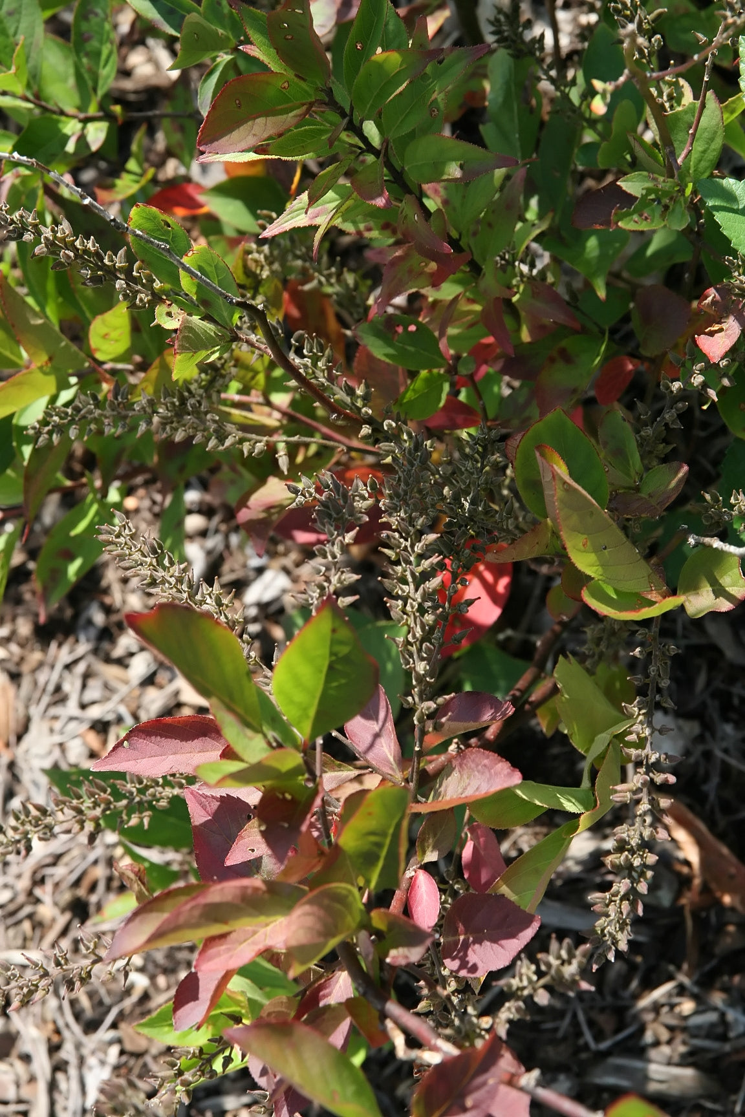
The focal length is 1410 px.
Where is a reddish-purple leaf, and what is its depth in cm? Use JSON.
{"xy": [204, 914], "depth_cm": 38.0}
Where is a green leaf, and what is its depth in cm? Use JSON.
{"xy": [557, 842], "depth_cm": 45.9}
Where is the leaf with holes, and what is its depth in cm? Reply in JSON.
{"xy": [253, 113], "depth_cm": 43.8}
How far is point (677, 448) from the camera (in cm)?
62.5
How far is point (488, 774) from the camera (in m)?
0.422
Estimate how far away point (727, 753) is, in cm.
63.1
